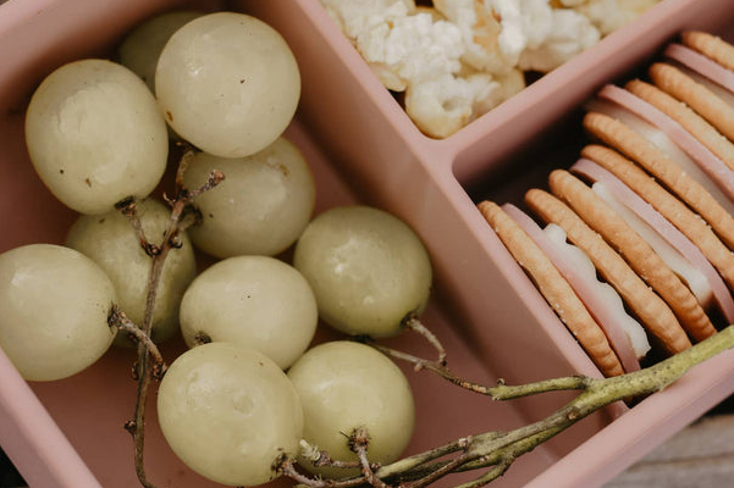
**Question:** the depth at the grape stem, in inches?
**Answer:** 10.6 inches

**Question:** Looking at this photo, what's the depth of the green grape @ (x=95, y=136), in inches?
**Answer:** 10.8 inches

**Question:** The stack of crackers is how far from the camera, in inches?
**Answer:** 11.7 inches

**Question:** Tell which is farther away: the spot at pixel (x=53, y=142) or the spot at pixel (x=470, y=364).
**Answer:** the spot at pixel (x=470, y=364)

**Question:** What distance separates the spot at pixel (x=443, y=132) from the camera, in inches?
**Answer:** 11.9 inches

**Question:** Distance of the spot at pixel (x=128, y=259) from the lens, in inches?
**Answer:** 11.3 inches

